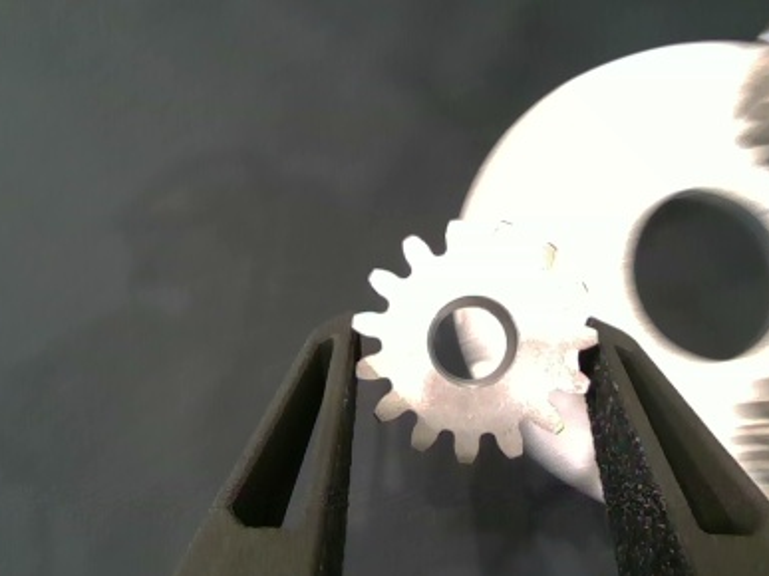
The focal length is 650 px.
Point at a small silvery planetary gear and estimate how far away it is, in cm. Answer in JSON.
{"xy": [497, 275], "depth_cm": 10.9}
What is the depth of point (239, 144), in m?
0.203
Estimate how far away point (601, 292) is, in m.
0.184
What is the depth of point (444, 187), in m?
0.198
